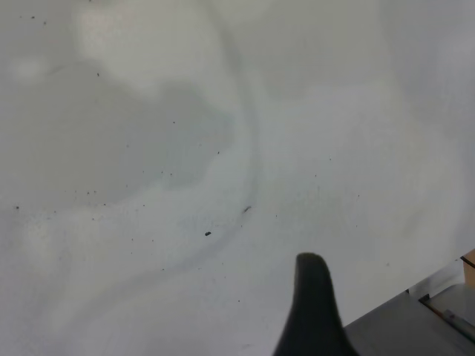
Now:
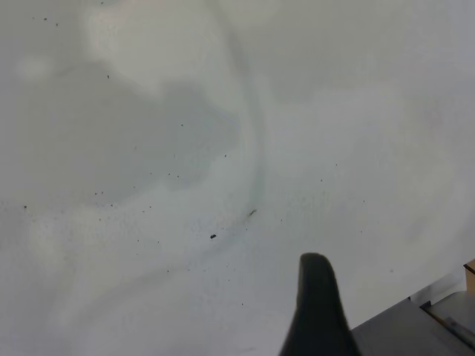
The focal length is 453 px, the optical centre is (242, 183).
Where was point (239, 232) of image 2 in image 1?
[234, 229]
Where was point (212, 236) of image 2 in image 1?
[207, 234]
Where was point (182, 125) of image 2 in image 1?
[174, 123]
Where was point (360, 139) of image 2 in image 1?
[354, 133]
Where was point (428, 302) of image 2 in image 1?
[427, 295]
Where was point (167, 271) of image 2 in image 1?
[162, 269]
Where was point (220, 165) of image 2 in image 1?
[214, 162]
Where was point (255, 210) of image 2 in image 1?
[250, 206]
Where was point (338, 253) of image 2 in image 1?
[334, 248]
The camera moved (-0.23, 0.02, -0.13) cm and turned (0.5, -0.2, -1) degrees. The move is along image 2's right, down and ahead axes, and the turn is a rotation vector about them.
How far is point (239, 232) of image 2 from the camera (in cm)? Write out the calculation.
Same point in image 1: (234, 229)
Lens distortion: small
Without the rotation = (234, 229) rotated by (-0.5, 0.2, 1) degrees = (235, 233)
Shift in x = 235 - 239 = -4 px, too small to triangulate
Estimated depth ≈ 29.2 cm
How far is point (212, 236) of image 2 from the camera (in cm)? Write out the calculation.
Same point in image 1: (207, 234)
Lens distortion: small
Without the rotation = (207, 234) rotated by (-0.5, 0.2, 1) degrees = (208, 237)
Shift in x = 208 - 212 = -4 px, too small to triangulate
Estimated depth ≈ 28.5 cm
